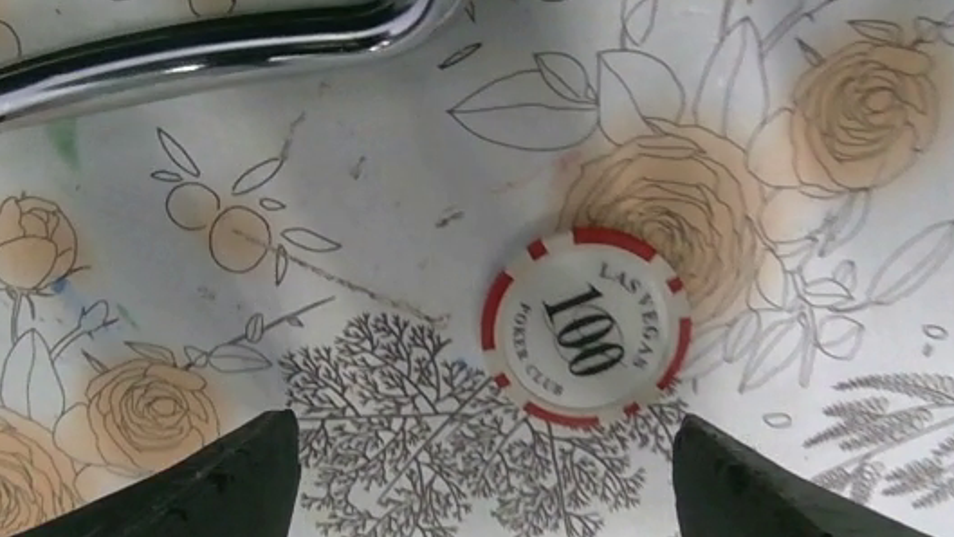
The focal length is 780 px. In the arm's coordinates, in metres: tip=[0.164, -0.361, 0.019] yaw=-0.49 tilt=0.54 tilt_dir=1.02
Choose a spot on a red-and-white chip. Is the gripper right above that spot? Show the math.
Red-and-white chip: pixel (585, 314)
Spot straight below the gripper: (478, 412)
Error right in the picture: about 0.020 m
Error up in the picture: about 0.021 m
Picture right, in the arm's axes = (cos(yaw), sin(yaw)) = (cos(-0.49), sin(-0.49)) = (0.882, -0.471)
Picture up, in the arm's axes = (-sin(yaw), cos(yaw)) = (0.471, 0.882)
Move = error right * picture right + error up * picture up = 0.020 * (0.882, -0.471) + 0.021 * (0.471, 0.882) = (0.028, 0.009) m
Target = tip + move = (0.164, -0.361) + (0.028, 0.009) = (0.192, -0.352) m
Distance to move = sqrt(0.028^2 + 0.009^2) = 0.029 m
Lined up (within 0.02 m)? 0.029 >= 0.02, so no
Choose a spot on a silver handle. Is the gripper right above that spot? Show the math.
Silver handle: pixel (139, 67)
Spot straight below the gripper: (478, 412)
Error right in the picture: about -0.055 m
Error up in the picture: about 0.066 m
Picture right, in the arm's axes = (cos(yaw), sin(yaw)) = (cos(-0.49), sin(-0.49)) = (0.882, -0.471)
Picture up, in the arm's axes = (-sin(yaw), cos(yaw)) = (0.471, 0.882)
Move = error right * picture right + error up * picture up = -0.055 * (0.882, -0.471) + 0.066 * (0.471, 0.882) = (-0.017, 0.084) m
Target = tip + move = (0.164, -0.361) + (-0.017, 0.084) = (0.147, -0.277) m
Distance to move = sqrt((-0.017)^2 + 0.084^2) = 0.086 m
Lined up (within 0.02 m)? 0.086 >= 0.02, so no
